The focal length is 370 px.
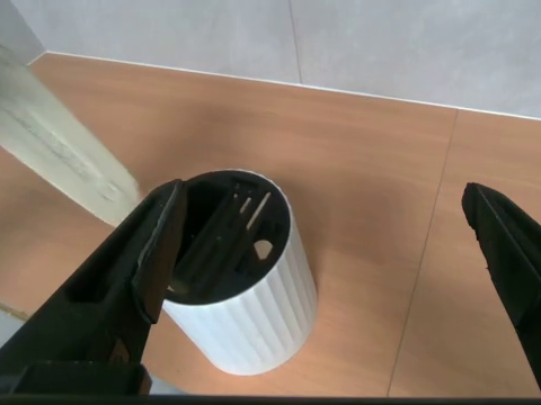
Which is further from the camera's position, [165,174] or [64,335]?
[165,174]

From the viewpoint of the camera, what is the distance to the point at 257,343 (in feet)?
1.179

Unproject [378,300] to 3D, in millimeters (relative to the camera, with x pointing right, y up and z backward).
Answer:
(138, -126, -461)

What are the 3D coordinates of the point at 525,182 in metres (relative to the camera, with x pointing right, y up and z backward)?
(0.359, 0.028, -0.489)

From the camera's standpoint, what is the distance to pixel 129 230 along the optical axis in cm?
9.7

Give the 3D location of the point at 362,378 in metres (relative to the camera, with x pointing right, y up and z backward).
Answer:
(0.106, -0.204, -0.418)

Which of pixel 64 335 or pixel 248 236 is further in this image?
pixel 248 236

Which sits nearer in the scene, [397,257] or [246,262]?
[246,262]

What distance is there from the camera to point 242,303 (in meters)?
0.299

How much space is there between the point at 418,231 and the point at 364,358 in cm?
18.5

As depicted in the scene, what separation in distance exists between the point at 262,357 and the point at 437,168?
1.203ft

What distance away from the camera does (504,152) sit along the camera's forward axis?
0.523 metres

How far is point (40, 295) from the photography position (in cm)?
57.9

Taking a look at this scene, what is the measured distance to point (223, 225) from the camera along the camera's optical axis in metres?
0.318

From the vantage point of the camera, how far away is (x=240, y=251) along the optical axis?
31.0 cm

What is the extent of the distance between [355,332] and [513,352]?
174mm

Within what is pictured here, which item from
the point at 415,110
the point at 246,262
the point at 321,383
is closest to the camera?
the point at 246,262

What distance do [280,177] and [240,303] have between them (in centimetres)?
32.1

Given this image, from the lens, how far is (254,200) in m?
0.327

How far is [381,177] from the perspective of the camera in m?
0.554

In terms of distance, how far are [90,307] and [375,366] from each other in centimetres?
41.6

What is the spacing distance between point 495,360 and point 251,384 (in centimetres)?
27.6

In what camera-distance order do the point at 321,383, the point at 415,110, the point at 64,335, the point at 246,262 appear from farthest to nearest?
the point at 415,110 > the point at 321,383 > the point at 246,262 > the point at 64,335
